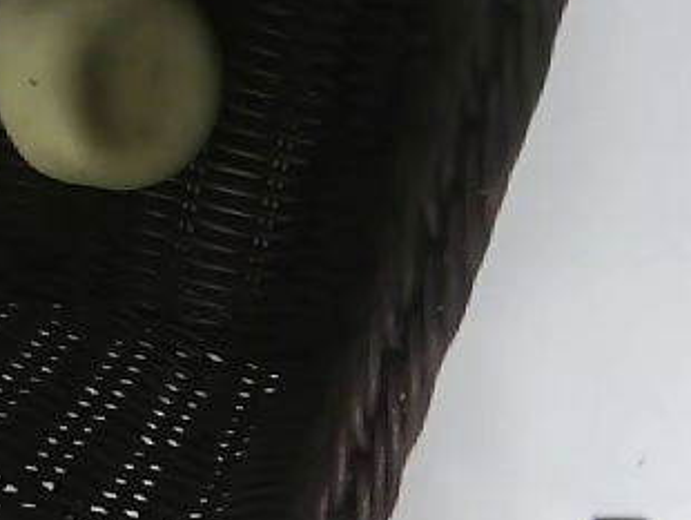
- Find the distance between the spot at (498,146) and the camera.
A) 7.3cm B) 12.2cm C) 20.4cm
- C) 20.4cm
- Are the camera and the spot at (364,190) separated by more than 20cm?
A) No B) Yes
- B) Yes
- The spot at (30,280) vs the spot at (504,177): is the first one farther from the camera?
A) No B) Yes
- B) Yes
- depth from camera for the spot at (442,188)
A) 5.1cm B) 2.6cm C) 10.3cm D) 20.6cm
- D) 20.6cm
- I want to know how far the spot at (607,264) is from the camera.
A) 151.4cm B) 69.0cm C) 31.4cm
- C) 31.4cm
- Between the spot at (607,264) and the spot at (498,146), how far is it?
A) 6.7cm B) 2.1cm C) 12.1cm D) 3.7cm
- C) 12.1cm
